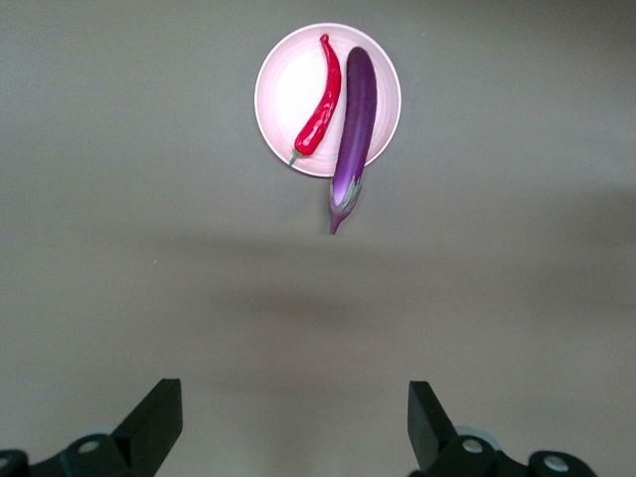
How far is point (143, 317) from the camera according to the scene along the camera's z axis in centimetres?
58.7

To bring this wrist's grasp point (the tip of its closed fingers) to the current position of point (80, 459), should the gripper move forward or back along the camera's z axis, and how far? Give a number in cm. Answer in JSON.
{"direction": "back", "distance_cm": 6.6}

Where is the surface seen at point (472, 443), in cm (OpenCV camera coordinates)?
(4.1, 5.5, 10.4)

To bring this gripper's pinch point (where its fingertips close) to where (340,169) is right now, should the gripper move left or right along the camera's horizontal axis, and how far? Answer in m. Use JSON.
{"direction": "right", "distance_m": 0.035}

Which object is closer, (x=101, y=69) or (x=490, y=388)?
(x=101, y=69)

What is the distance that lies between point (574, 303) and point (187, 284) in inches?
23.99

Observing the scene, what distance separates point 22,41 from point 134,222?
0.273 m

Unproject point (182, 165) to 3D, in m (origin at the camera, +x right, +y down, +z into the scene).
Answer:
(-0.198, -0.110, 0.547)

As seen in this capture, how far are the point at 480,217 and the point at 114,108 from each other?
54.8 cm

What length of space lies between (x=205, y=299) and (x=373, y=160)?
326mm

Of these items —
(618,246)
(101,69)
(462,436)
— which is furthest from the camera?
(618,246)

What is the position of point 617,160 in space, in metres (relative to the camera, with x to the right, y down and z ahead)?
(0.444, -0.123, 0.572)

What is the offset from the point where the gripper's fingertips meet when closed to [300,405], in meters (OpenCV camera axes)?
(-0.023, 0.203, 0.460)

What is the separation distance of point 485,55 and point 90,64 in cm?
54.4

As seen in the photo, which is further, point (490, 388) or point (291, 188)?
point (490, 388)

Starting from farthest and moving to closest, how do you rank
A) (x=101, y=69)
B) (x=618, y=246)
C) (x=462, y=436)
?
(x=618, y=246) → (x=101, y=69) → (x=462, y=436)

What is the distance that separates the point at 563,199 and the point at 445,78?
25.7cm

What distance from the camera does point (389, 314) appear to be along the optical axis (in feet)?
1.974

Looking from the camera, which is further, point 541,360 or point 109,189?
point 541,360

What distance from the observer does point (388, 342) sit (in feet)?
2.001

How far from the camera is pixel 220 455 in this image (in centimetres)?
63.6

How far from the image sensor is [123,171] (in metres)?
0.546

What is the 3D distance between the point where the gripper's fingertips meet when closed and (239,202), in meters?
0.428

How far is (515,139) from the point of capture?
56.0 cm

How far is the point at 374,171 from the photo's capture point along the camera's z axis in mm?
561

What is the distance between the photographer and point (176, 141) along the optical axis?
0.541 metres

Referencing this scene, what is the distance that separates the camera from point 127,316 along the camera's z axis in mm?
586
